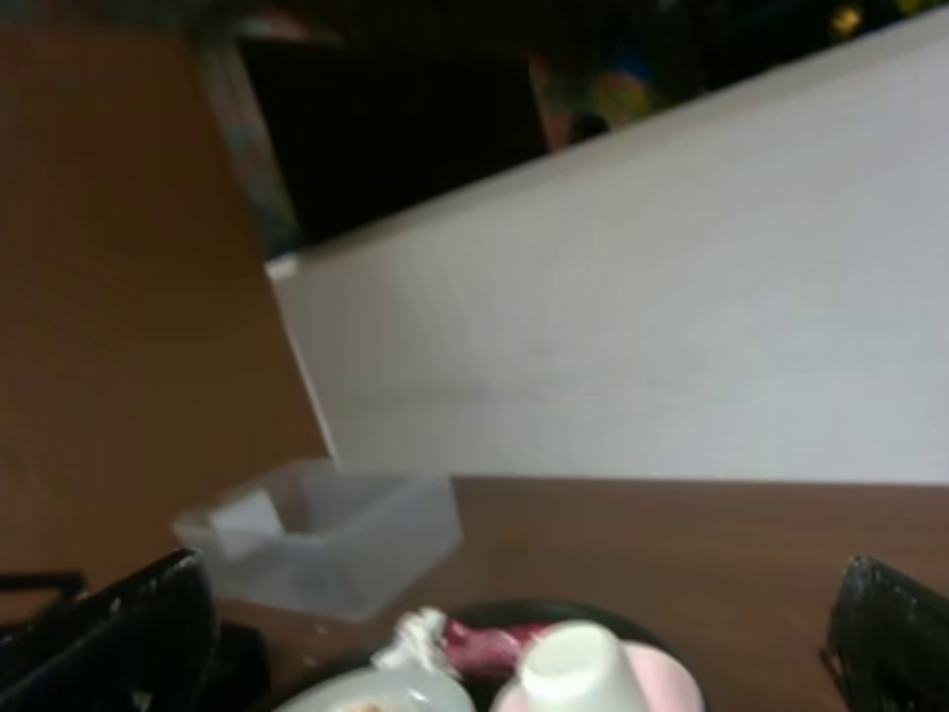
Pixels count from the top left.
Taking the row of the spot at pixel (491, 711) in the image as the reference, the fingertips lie above it.
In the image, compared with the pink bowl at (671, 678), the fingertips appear higher.
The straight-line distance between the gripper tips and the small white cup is 27 centimeters.
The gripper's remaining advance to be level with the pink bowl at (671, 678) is 17 centimeters.
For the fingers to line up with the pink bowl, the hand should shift 8 centimeters right.
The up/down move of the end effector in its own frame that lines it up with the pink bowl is 24 centimeters down.
